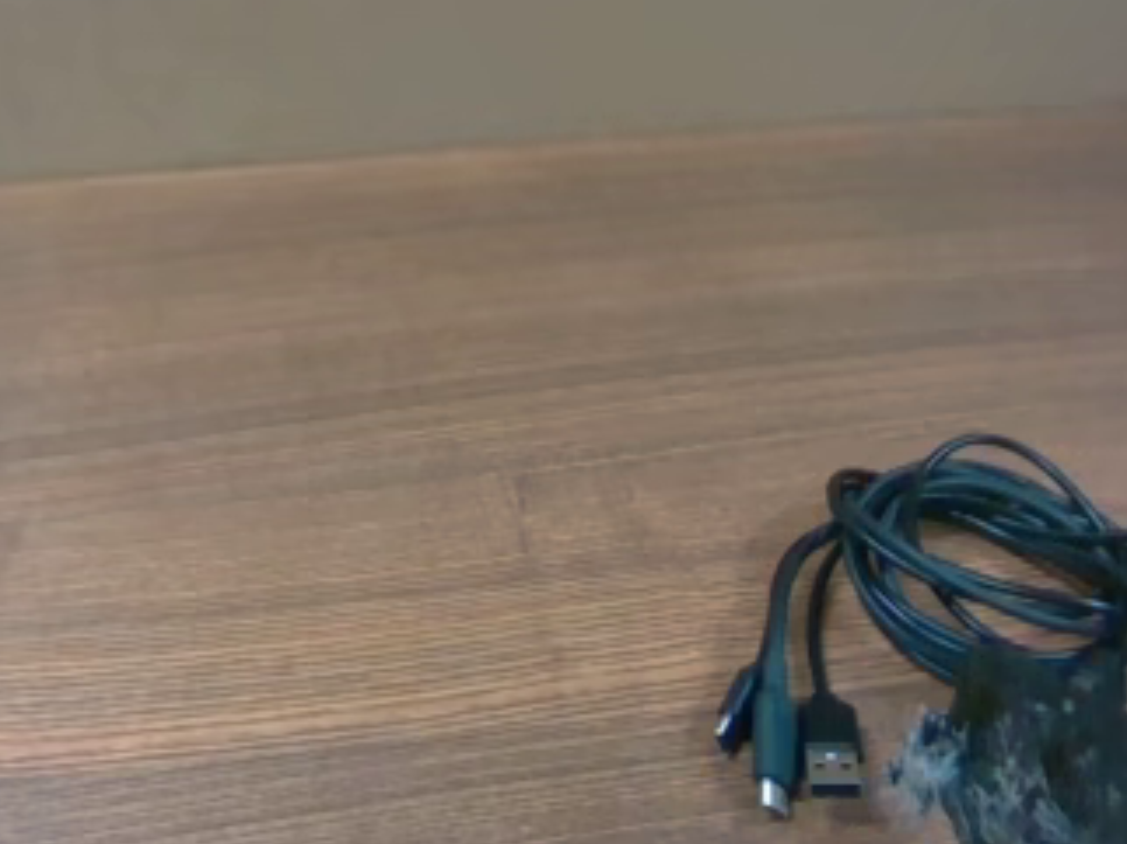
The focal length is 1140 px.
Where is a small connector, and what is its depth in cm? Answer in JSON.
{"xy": [827, 719], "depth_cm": 28.4}
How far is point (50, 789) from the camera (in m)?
0.284
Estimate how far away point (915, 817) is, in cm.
27.0
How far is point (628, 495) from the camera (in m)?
0.374
